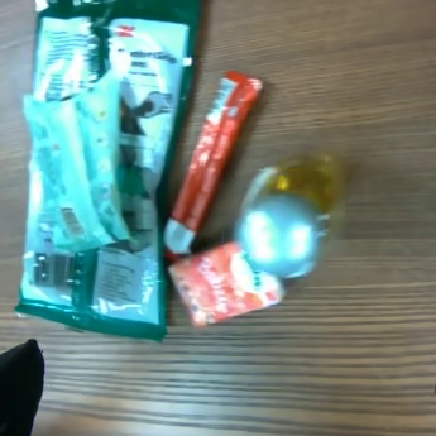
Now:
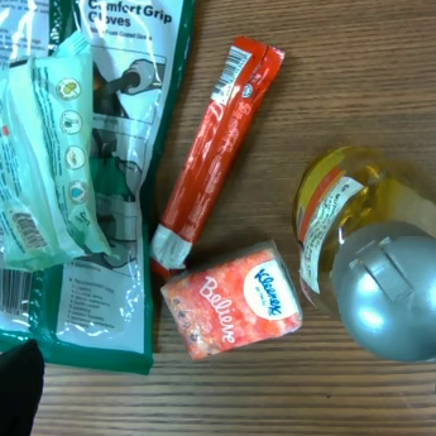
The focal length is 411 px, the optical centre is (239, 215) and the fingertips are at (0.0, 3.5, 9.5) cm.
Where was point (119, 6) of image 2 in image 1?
[138, 54]
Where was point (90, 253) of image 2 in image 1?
[116, 240]
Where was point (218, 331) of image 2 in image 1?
[213, 303]
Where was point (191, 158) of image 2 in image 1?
[193, 165]
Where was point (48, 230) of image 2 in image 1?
[85, 221]
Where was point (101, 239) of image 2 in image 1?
[124, 228]
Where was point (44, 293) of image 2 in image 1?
[84, 273]
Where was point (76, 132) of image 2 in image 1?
[105, 146]
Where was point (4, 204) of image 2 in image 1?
[54, 201]
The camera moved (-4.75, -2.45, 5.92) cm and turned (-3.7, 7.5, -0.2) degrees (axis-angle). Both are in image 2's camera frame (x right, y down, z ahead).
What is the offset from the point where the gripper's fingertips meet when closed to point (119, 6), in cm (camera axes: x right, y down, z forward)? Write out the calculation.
In image 1: (138, 54)
Lens distortion: small
Without the rotation = (138, 54) rotated by (3.7, -7.5, 0.2) degrees = (75, 14)
Parallax in x = 75 - 119 = -44 px
Pixels from centre = 75 - 239 = -164 px
Depth = (focal length * move right - pixels from centre * move ahead) / parallax = (411 * (-4.75) - (-164) * 5.92) / (-44) = (-1952.25 - (-970.88)) / (-44) = -981.37 / (-44) = 22.3 cm
Right of the camera = (x - centre x) * depth / focal length = (119 - 239) * 22.3 / 411 = -6.5 cm
Down from the camera = (y - centre y) * depth / focal length = (6 - 215) * 22.3 / 411 = -11.3 cm
From the fingertips = (right, down, depth) - fingertips = (-6.5, -11.3, 22.3) - (0.0, 3.5, 9.5) = (-6.5, -14.8, 12.8) cm
Between the fingers? no
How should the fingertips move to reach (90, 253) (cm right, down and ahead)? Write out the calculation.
In image 1: (116, 240)
Lens distortion: small
Without the rotation = (116, 240) rotated by (3.7, -7.5, 0.2) degrees = (55, 213)
Parallax in y = 213 - 253 = -40 px
Pixels from centre = 213 - 215 = -2 px
Depth = (focal length * move down - pixels from centre * move ahead) / parallax = (411 * (-2.45) - (-2) * 5.92) / (-40) = (-1006.95 - (-11.84)) / (-40) = -995.11 / (-40) = 24.9 cm
Right of the camera = (x - centre x) * depth / focal length = (90 - 239) * 24.9 / 411 = -9.0 cm
Down from the camera = (y - centre y) * depth / focal length = (253 - 215) * 24.9 / 411 = 2.3 cm
From the fingertips = (right, down, depth) - fingertips = (-9.0, 2.3, 24.9) - (0.0, 3.5, 9.5) = (-9.0, -1.2, 15.4) cm
Between the fingers? no
